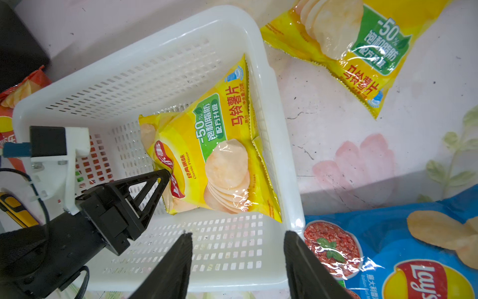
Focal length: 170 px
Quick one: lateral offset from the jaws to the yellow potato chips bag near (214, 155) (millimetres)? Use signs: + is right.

-25

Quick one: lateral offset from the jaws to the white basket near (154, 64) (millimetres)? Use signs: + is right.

-96

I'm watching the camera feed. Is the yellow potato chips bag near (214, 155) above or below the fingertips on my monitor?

above

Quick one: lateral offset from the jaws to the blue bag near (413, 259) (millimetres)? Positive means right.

+183

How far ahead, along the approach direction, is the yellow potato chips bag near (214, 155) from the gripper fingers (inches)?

3.8

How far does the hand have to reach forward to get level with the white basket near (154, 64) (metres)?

0.148

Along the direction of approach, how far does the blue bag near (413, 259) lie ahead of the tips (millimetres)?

46

